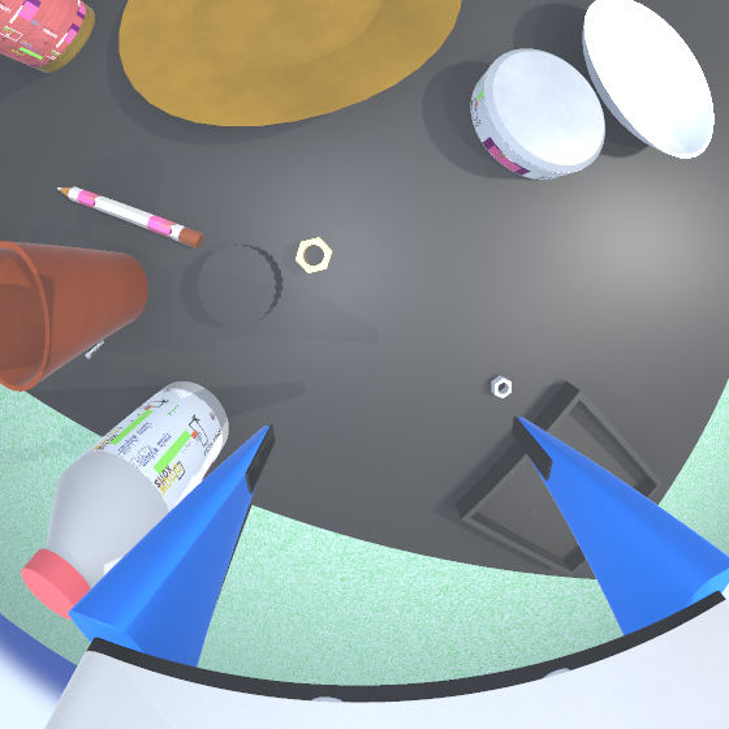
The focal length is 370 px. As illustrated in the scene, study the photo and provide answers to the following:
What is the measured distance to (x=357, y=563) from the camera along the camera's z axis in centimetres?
143.5

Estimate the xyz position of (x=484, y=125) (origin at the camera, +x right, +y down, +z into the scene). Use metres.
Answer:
(0.070, -0.140, 0.176)

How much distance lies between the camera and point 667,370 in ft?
0.808

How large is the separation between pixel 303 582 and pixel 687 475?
2.078m

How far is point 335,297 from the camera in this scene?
0.226m

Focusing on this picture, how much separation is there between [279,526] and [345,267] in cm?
139.1

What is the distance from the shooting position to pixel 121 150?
0.620 feet

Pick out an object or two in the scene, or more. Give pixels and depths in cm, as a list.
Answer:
- nut [306, 263]: 20.9 cm
- pencil [134, 216]: 19.6 cm
- can [538, 115]: 16.1 cm
- tray [526, 494]: 27.2 cm
- cup [70, 305]: 13.3 cm
- bowl [646, 78]: 16.9 cm

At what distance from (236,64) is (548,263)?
9.74 inches

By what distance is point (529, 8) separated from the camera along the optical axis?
0.161 meters

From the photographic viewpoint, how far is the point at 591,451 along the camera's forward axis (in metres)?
0.262

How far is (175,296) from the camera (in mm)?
222

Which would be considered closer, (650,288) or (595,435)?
(650,288)

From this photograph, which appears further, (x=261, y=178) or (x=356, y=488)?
(x=356, y=488)

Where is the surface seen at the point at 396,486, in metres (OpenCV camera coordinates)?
(0.024, 0.092, 0.268)

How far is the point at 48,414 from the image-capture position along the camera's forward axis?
121.0 centimetres

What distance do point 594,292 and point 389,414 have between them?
0.173 m

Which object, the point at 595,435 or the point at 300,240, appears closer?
the point at 300,240
